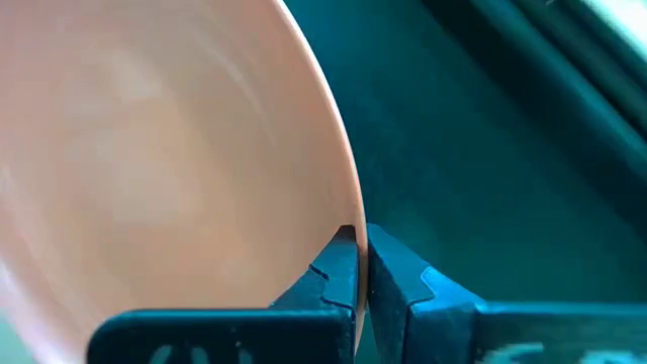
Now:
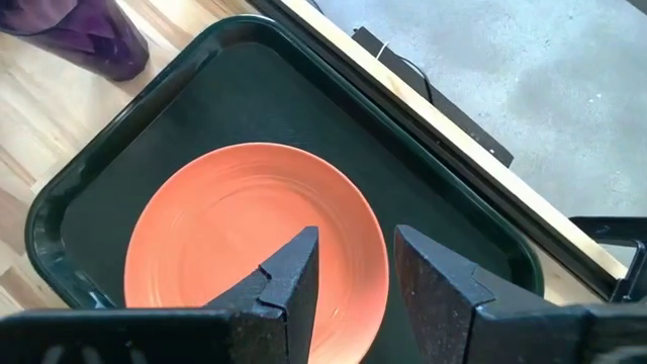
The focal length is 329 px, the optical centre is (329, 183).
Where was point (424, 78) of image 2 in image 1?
out of view
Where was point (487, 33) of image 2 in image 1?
out of view
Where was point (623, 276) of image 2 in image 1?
out of view
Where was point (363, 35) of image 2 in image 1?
out of view
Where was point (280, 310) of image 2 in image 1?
on the gripper
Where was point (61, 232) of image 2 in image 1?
out of view
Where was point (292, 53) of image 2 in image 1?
out of view
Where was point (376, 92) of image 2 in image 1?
out of view
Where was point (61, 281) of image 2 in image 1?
out of view
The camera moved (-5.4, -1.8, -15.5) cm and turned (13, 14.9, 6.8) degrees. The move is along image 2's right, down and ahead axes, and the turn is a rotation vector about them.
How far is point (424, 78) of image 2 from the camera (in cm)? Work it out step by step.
Same point in image 1: out of view, so can't triangulate
Estimated depth ≈ 72.6 cm
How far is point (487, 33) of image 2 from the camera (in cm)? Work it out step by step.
Same point in image 1: out of view, so can't triangulate
Estimated depth ≈ 124.3 cm
